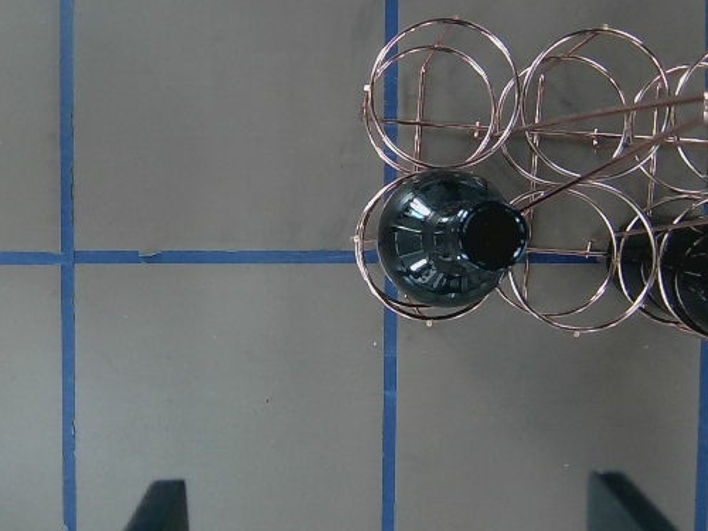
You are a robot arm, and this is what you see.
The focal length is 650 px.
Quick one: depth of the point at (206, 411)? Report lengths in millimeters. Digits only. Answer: 497
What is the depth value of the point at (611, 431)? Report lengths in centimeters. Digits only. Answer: 50.0
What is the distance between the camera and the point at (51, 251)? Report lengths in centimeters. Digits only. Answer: 48.8
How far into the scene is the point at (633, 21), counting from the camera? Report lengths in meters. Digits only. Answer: 0.479
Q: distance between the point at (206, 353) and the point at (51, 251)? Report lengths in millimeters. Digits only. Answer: 139
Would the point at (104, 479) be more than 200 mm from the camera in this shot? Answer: yep
